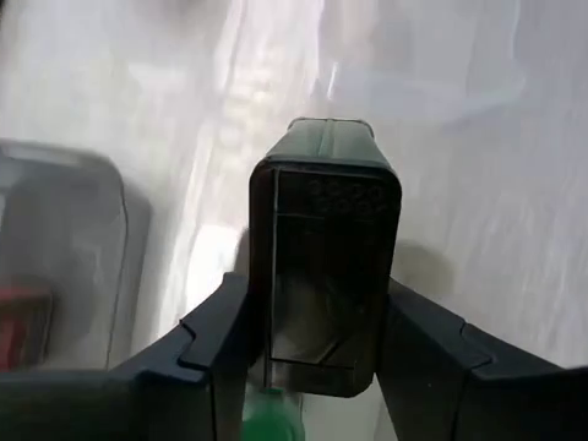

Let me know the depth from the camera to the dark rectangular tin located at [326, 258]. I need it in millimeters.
80 mm
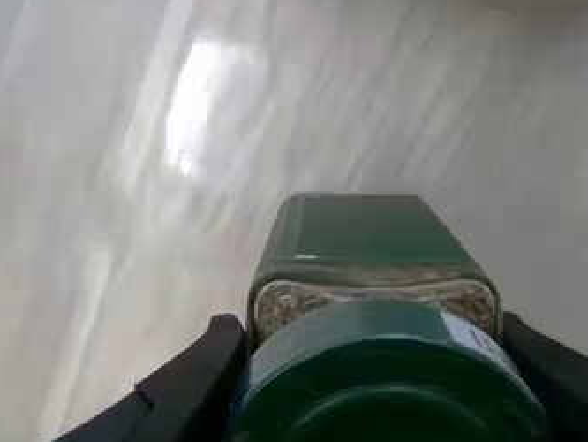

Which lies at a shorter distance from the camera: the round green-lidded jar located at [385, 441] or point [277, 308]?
the round green-lidded jar located at [385, 441]
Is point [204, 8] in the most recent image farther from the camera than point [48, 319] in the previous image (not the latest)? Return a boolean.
false
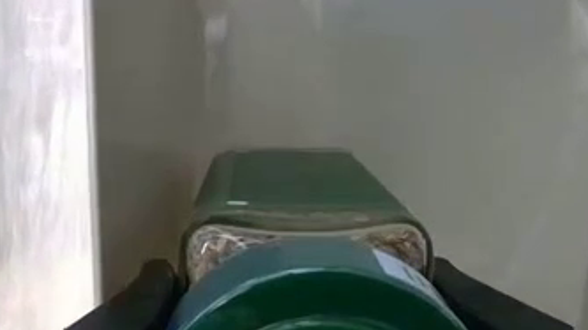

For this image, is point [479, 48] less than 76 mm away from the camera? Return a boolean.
false
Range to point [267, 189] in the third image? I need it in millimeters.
103 mm
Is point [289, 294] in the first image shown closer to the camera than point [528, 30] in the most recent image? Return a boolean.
true
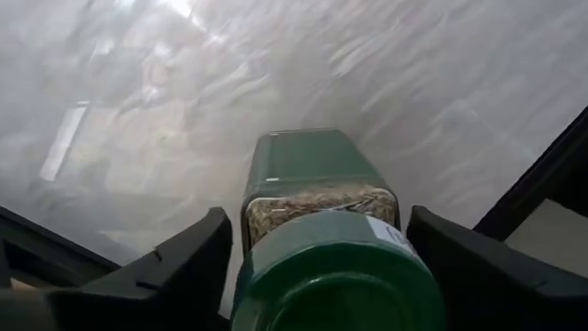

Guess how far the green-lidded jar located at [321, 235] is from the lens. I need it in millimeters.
64 mm
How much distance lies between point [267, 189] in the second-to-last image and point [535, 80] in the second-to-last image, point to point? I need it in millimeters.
109 mm
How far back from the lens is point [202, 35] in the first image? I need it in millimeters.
339 mm
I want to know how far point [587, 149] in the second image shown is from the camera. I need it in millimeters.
229 mm
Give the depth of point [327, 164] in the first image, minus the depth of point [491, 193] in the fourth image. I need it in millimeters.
-109 mm
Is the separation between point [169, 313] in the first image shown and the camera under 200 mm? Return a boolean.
false
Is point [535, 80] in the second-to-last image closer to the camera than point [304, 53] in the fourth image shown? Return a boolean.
false
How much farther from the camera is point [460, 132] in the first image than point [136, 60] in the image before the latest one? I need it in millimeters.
178 mm
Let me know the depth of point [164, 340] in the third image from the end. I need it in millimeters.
235 mm
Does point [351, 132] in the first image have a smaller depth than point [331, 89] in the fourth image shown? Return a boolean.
true
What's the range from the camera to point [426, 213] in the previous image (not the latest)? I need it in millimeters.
181 mm
